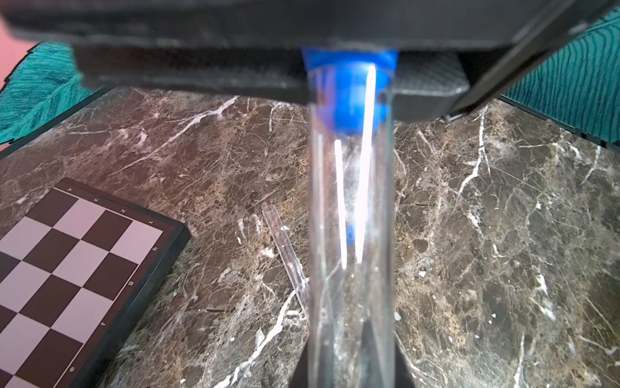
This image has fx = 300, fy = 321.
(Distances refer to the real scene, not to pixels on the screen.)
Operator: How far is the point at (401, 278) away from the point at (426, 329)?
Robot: about 0.051 m
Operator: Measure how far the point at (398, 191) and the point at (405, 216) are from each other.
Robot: about 0.033 m
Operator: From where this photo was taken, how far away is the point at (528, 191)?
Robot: about 0.372 m
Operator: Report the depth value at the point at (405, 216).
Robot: about 0.355 m
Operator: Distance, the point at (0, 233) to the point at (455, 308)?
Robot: about 0.472 m
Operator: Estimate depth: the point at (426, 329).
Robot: about 0.298 m
